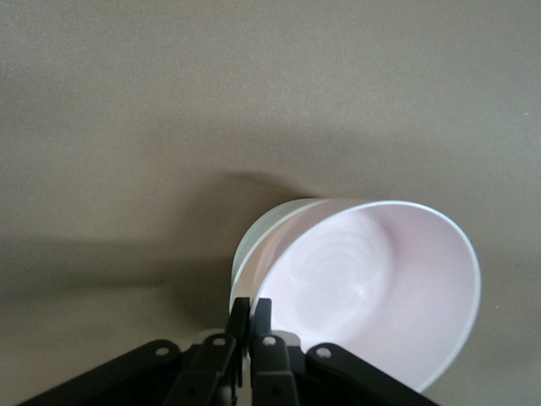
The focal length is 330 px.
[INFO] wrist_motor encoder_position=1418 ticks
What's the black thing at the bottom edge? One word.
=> Gripper
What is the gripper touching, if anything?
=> The rim of the pale, cup-like containers
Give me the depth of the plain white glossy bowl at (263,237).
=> 6.8in.
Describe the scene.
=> Pale, round, open containers that look nested together lie tilted on a plain greyish-beige surface, with the inside of one facing the camera. A black two-fingered gripper reaches in from the bottom edge to their rim. A soft shadow falls to the left, and the rest of the surface is mostly bare.
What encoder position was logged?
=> 1418 ticks
